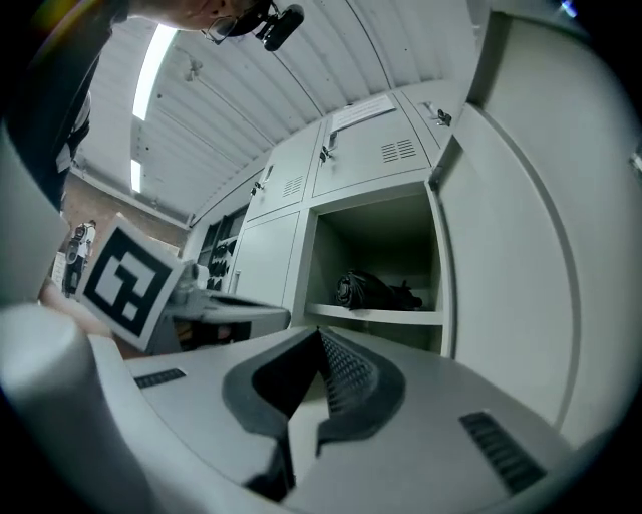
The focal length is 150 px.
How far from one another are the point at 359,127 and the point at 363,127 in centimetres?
1.5

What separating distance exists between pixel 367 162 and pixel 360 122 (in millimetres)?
203

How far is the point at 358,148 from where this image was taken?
1.057ft

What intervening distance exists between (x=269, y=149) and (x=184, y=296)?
2265 mm

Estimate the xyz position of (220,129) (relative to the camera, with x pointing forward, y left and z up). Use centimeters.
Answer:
(137.9, 128.9, 160.6)

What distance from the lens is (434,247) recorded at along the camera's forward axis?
1.042ft

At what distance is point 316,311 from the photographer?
29.6 centimetres

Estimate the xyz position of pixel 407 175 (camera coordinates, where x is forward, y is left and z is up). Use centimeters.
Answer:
(23.1, -15.4, 14.2)

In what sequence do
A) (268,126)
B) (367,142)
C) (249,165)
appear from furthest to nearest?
(249,165) → (268,126) → (367,142)

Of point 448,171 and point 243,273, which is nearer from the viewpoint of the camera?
point 448,171

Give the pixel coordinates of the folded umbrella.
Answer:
(376, 292)

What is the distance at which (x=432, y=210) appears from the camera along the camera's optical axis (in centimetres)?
19.2

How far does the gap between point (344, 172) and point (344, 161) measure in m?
0.042

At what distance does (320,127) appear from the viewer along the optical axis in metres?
0.476

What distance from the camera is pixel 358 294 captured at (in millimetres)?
261

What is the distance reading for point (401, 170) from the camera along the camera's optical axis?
24.1 cm

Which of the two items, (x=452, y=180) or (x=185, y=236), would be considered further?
(x=185, y=236)

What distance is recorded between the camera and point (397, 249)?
0.531m
